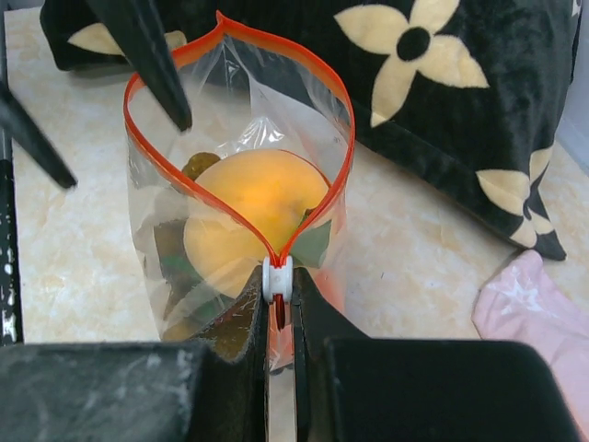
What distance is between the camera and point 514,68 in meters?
0.35

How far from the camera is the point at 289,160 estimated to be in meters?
0.19

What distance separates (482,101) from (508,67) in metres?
0.04

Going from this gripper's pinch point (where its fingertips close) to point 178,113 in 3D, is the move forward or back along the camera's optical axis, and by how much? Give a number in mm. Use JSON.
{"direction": "back", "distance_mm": 26}

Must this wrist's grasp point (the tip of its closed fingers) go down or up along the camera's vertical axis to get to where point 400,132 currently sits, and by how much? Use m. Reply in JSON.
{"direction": "up", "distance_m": 0.123}

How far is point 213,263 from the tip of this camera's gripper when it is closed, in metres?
0.04

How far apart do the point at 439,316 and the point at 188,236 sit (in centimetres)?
31.0

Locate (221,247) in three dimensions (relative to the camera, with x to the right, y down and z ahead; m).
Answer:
(-0.032, 0.010, 0.158)

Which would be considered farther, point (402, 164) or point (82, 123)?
point (82, 123)

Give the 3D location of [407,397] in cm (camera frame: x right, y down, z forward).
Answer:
(1.0, 1.5, 3.1)

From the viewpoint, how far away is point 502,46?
1.162 ft

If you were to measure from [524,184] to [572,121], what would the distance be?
25.1 cm

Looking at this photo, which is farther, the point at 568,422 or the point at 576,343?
the point at 576,343

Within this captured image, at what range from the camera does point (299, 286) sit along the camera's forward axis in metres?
0.12

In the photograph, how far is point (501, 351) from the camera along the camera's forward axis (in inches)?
1.33

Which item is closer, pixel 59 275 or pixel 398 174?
pixel 59 275

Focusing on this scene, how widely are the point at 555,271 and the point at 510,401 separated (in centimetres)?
48.5

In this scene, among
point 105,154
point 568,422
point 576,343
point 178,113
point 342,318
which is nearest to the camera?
point 568,422

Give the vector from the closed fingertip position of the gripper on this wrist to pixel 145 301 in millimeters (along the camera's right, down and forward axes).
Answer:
(-148, 59, 218)

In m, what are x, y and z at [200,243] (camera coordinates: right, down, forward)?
(-0.043, 0.009, 0.166)

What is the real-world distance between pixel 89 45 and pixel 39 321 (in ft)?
1.10

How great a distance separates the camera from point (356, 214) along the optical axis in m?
0.43

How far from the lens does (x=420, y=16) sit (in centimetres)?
35.7

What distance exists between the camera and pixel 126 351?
0.109 feet

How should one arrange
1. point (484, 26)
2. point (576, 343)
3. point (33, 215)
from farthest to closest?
point (33, 215) > point (484, 26) > point (576, 343)

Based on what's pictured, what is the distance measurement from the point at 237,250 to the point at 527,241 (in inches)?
14.28

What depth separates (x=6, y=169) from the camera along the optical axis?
0.42 m
